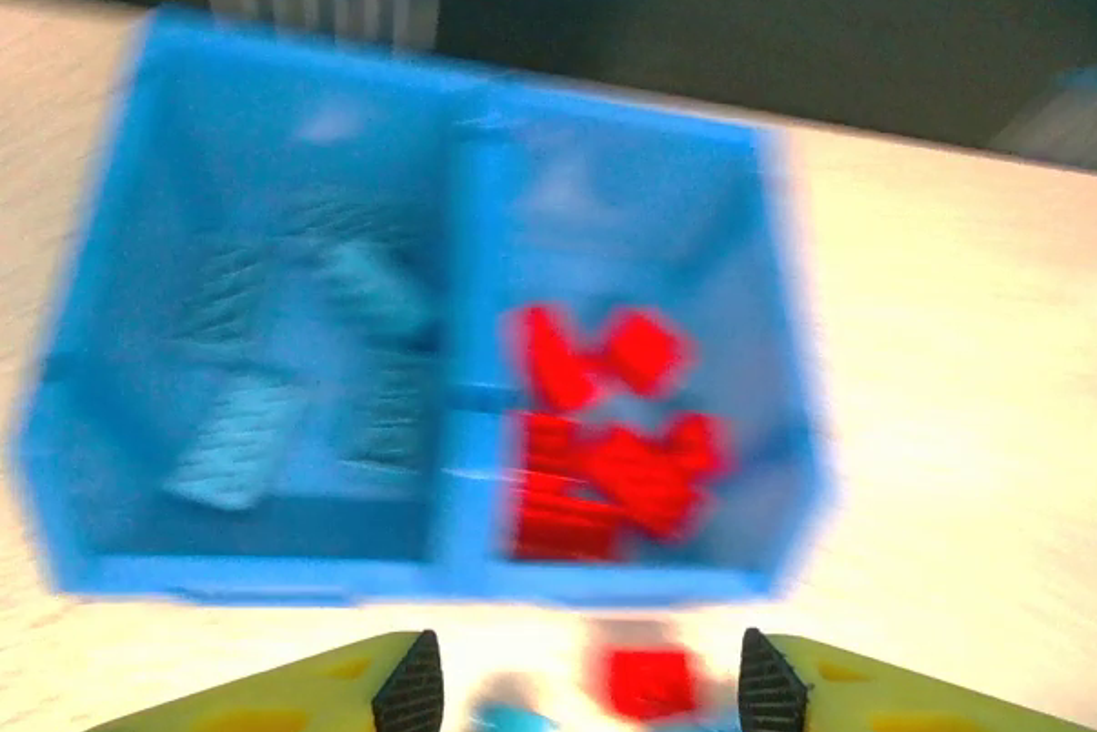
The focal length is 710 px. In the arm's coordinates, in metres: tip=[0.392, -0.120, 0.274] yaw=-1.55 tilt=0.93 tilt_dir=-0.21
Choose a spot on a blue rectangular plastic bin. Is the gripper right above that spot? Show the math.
Blue rectangular plastic bin: at (437, 576)
Spot straight below the gripper: (429, 710)
Error right in the image ≈ -0.006 m
Error up in the image ≈ 0.050 m
Image right, in the arm's axes = (cos(yaw), sin(yaw)) = (cos(-1.55), sin(-1.55)) = (0.021, -1.000)
Image up, in the arm's axes = (-sin(yaw), cos(yaw)) = (1.000, 0.021)
Move = error right · image right + error up · image up = -0.006 · (0.021, -1.000) + 0.050 · (1.000, 0.021) = (0.050, 0.007) m
Target = tip + move = (0.392, -0.120) + (0.050, 0.007) = (0.442, -0.113) m
Length of the move = √(0.050² + 0.007²) = 0.050 m
Lined up (within 0.02 m)? 0.050 ≥ 0.02, so no
